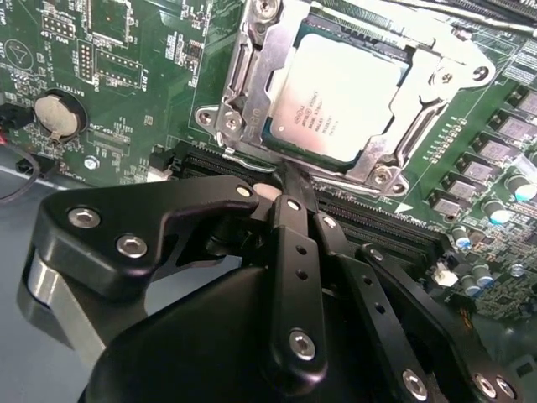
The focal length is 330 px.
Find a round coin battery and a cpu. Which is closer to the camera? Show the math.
Round coin battery: at (58, 116), depth ~ 15.3 cm
Cpu: at (336, 100), depth ~ 12.8 cm
Depths: 12.8 < 15.3
Answer: cpu
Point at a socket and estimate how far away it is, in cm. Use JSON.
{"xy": [252, 80], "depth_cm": 13.0}
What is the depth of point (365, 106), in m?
0.129
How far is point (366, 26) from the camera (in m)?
0.115
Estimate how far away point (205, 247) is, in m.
0.107
